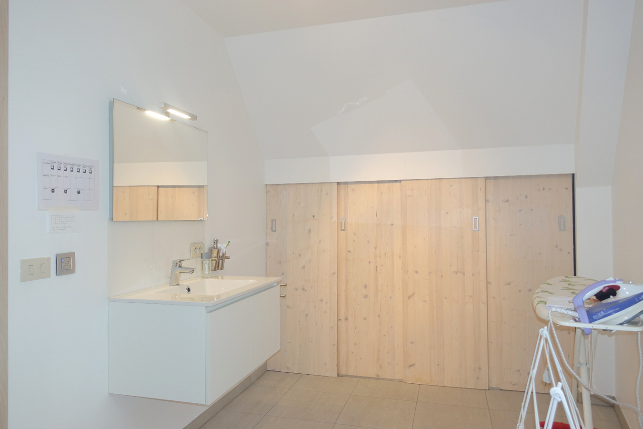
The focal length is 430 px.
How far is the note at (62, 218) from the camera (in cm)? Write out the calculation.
Edges: (48, 220), (79, 220)
Physical span ≈ 12.3 cm
Span in pixels = 79 - 48 = 31 px
Distance from the camera = focal length · physical span / span in pixels = 430 · 12.3 / 31 = 170.6 cm
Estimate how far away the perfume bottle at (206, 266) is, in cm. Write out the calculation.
Edges: (205, 252), (206, 277)
Physical span ≈ 15.3 cm
Span in pixels = √((206 - 205)² + (277 - 252)²) = 25 px
Distance from the camera = focal length · physical span / span in pixels = 430 · 15.3 / 25 = 263.2 cm
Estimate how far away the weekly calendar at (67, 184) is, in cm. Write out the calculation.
Edges: (37, 181), (99, 181)
Physical span ≈ 24.5 cm
Span in pixels = 99 - 37 = 62 px
Distance from the camera = focal length · physical span / span in pixels = 430 · 24.5 / 62 = 169.9 cm
